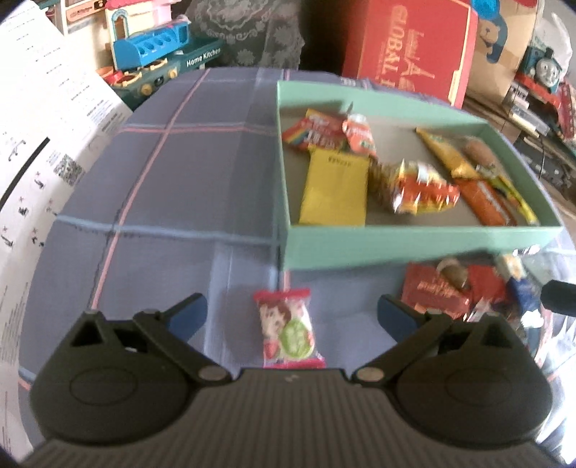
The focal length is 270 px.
Point (x=327, y=269) sits 22.3 centimetres from the camera.
Out of point (x=250, y=143) and point (x=406, y=316), the one further from the camera is point (x=250, y=143).
The direct distance between point (x=366, y=41) and point (x=410, y=168) works out to 51.8 centimetres.
Comparing point (x=378, y=183) and point (x=366, y=41), the smaller distance from the camera belongs to point (x=378, y=183).
The camera is separated from point (x=110, y=255) by 20.6 centimetres.
The picture puts point (x=410, y=168) at a depth of 21.4 centimetres.
In the real scene, point (x=406, y=316) and point (x=250, y=143) are separated by 27.5 centimetres, point to point.
